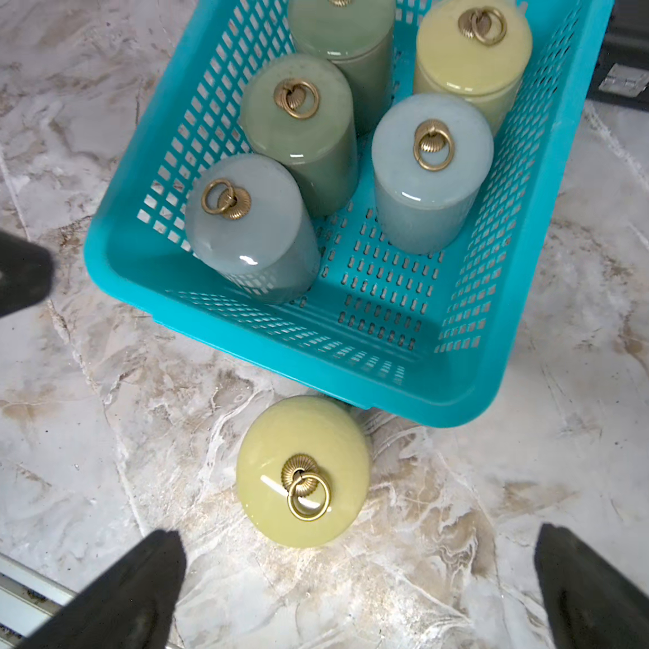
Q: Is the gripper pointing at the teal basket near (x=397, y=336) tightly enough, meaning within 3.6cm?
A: no
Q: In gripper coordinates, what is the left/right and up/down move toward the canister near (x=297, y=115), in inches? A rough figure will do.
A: 2in left, 4in up
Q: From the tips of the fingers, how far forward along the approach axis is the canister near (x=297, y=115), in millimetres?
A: 220mm
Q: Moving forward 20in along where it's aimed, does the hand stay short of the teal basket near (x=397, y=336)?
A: no
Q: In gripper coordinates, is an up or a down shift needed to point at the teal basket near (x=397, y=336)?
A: down
